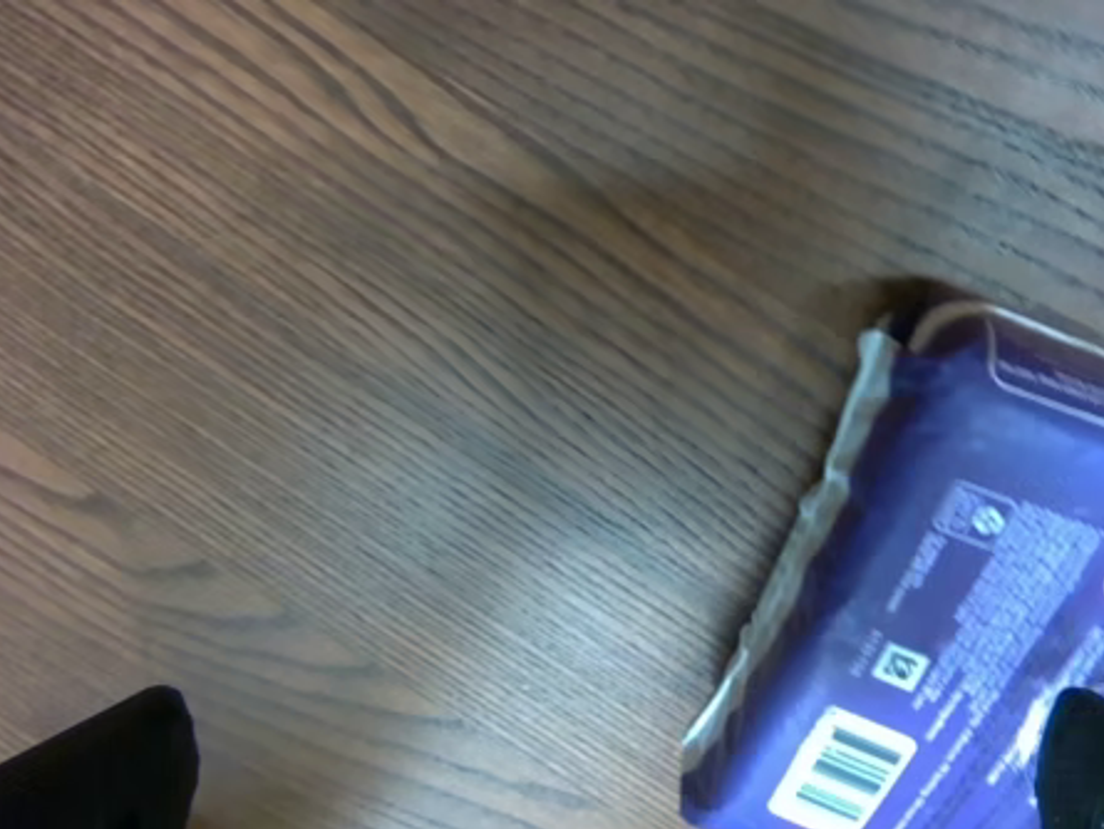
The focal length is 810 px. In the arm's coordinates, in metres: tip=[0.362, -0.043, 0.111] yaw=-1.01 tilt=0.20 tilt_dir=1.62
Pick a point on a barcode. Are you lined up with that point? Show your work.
Barcode: at (854, 755)
Going straight down, the gripper lands at: (680, 421)
Gap right in the picture ≈ 0.042 m
Gap up in the picture ≈ -0.050 m
Picture right, in the arm's axes = (cos(yaw), sin(yaw)) = (cos(-1.01), sin(-1.01)) = (0.532, -0.847)
Picture up, in the arm's axes = (-sin(yaw), cos(yaw)) = (0.847, 0.532)
Move = gap right × picture right + gap up × picture up = 0.042 × (0.532, -0.847) + (-0.050) × (0.847, 0.532) = (-0.020, -0.062) m
Goal = tip + move = (0.362, -0.043) + (-0.020, -0.062) = (0.342, -0.105) m
Distance to move = √((-0.020)² + (-0.062)²) = 0.065 m
Lined up (within 0.02 m)? 0.065 ≥ 0.02, so no
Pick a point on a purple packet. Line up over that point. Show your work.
Purple packet: at (1075, 524)
Going straight down, the gripper lands at: (680, 421)
Gap right in the picture ≈ 0.072 m
Gap up in the picture ≈ 0.006 m (measured in the arm's xy plane; from this camera angle, the point appears below the landing spot)
Picture right, in the arm's axes = (cos(yaw), sin(yaw)) = (cos(-1.01), sin(-1.01)) = (0.532, -0.847)
Picture up, in the arm's axes = (-sin(yaw), cos(yaw)) = (0.847, 0.532)
Move = gap right × picture right + gap up × picture up = 0.072 × (0.532, -0.847) + 0.006 × (0.847, 0.532) = (0.043, -0.058) m
Goal = tip + move = (0.362, -0.043) + (0.043, -0.058) = (0.405, -0.101) m
Distance to move = √(0.043² + (-0.058)²) = 0.072 m
Lined up before the move (within 0.02 m)? 0.072 ≥ 0.02, so no
